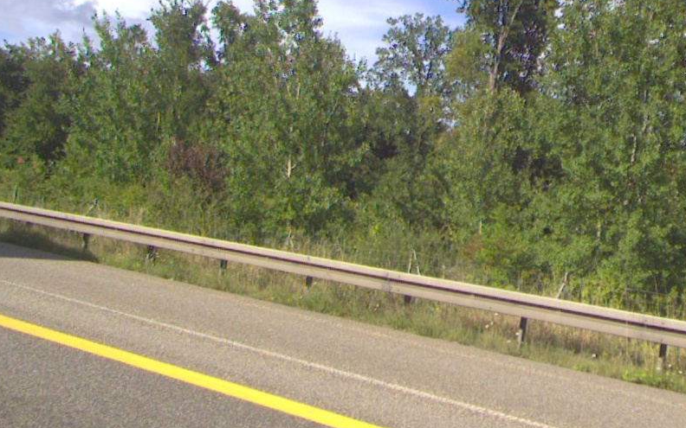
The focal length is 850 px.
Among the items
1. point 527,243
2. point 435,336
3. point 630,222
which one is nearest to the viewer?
point 435,336

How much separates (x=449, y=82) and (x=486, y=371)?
235ft

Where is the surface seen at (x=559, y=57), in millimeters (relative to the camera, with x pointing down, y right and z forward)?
(-4018, 5757, 22109)

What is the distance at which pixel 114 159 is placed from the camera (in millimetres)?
37145

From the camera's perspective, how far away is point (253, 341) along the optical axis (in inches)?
369

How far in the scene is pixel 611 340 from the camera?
443 inches

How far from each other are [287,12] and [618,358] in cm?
2213

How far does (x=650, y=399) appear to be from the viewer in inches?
328

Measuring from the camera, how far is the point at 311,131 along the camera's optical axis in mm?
31140

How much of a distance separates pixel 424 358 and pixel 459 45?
59042 mm

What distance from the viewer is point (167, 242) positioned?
52.1 ft

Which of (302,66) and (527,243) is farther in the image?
(302,66)

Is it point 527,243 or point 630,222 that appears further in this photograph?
point 527,243

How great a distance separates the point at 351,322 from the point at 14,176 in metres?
27.2

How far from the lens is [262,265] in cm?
1426

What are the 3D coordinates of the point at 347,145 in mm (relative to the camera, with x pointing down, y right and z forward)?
(-2324, 250, 30646)

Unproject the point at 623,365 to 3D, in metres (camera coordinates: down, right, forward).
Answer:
(1.79, 3.43, 10.08)

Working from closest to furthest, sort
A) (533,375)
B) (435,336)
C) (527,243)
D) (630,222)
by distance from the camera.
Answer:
1. (533,375)
2. (435,336)
3. (630,222)
4. (527,243)

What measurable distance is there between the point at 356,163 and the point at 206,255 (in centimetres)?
1572

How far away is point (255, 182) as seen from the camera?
3088 centimetres

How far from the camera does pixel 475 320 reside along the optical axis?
12.0 m

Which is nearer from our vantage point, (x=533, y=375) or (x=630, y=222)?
(x=533, y=375)

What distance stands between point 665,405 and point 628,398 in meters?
0.38
